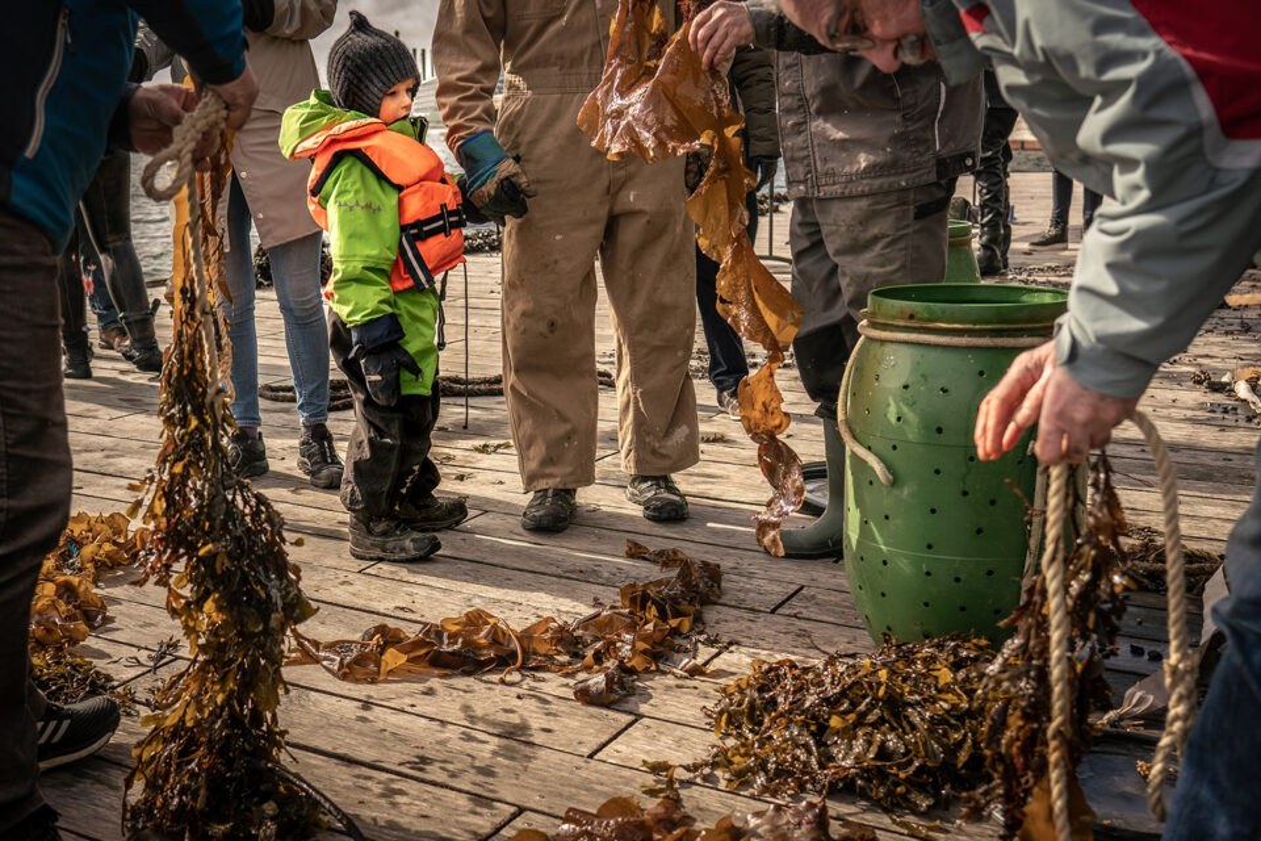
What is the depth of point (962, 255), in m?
4.75
